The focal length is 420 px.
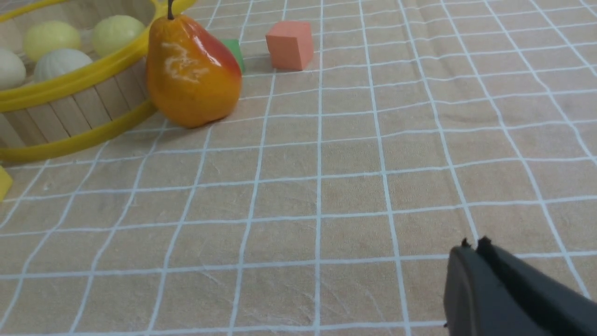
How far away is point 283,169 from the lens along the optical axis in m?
0.330

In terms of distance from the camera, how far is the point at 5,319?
0.265m

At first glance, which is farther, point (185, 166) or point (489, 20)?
point (489, 20)

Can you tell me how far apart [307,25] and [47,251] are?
0.989 ft

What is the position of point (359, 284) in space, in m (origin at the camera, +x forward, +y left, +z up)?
(0.248, -0.030, -0.064)

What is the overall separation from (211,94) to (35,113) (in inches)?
5.67

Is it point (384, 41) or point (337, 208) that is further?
point (384, 41)

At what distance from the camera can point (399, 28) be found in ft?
1.554

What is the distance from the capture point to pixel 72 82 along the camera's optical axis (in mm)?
345

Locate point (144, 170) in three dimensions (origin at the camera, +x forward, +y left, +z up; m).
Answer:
(0.353, 0.136, 0.005)

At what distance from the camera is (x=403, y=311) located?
0.233 m

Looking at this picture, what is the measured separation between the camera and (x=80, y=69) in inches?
13.62

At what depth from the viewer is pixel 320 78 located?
421 millimetres

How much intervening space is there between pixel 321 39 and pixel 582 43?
0.846 ft

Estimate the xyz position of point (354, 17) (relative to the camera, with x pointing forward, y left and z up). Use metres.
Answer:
(0.512, -0.056, 0.191)

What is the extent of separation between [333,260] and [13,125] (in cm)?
29.2

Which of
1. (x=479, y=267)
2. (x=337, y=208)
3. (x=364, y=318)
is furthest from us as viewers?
(x=337, y=208)

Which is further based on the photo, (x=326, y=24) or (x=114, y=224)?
(x=326, y=24)

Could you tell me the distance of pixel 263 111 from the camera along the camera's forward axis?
1.283 ft

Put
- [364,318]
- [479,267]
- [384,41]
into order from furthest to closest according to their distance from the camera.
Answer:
[384,41]
[364,318]
[479,267]

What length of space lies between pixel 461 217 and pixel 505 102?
5.25 inches

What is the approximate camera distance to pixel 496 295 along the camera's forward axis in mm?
89

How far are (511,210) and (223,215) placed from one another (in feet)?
0.633
